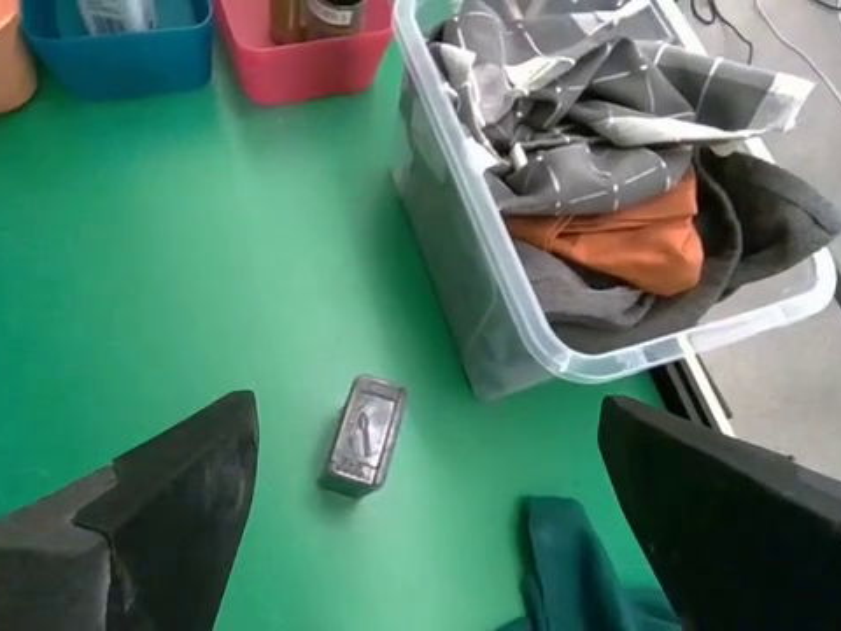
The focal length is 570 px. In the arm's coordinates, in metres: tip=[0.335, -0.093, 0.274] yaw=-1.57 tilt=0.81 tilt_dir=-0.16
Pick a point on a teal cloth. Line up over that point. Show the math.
Teal cloth: pixel (577, 598)
Spot straight below the gripper: (324, 532)
Gap right in the picture ≈ 0.155 m
Gap up in the picture ≈ -0.038 m
Picture right, in the arm's axes = (cos(yaw), sin(yaw)) = (cos(-1.57), sin(-1.57)) = (0.001, -1.000)
Picture up, in the arm's axes = (-sin(yaw), cos(yaw)) = (1.000, 0.001)
Move = gap right × picture right + gap up × picture up = 0.155 × (0.001, -1.000) + (-0.038) × (1.000, 0.001) = (-0.038, -0.155) m
Goal = tip + move = (0.335, -0.093) + (-0.038, -0.155) = (0.297, -0.248) m
Length of the move = √((-0.038)² + (-0.155)²) = 0.160 m
Lined up already (within 0.02 m)? 0.160 ≥ 0.02, so no
